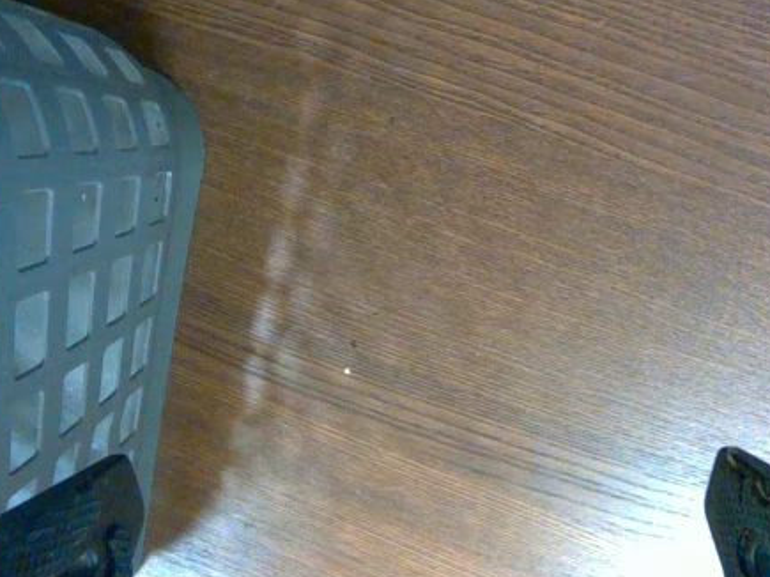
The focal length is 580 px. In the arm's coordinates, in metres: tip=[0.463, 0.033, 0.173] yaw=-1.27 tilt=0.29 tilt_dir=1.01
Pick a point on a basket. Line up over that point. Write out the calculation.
Basket: at (4, 264)
Going straight down, the gripper lands at: (500, 266)
Error right in the image: about -0.128 m
Error up in the image: about 0.022 m
Image right, in the arm's axes = (cos(yaw), sin(yaw)) = (cos(-1.27), sin(-1.27)) = (0.296, -0.955)
Image up, in the arm's axes = (-sin(yaw), cos(yaw)) = (0.955, 0.296)
Move = error right * image right + error up * image up = -0.128 * (0.296, -0.955) + 0.022 * (0.955, 0.296) = (-0.017, 0.129) m
Goal = tip + move = (0.463, 0.033) + (-0.017, 0.129) = (0.446, 0.162) m
Distance to move = sqrt((-0.017)^2 + 0.129^2) = 0.130 m
Lined up to begin with (within 0.02 m)? 0.130 >= 0.02, so no
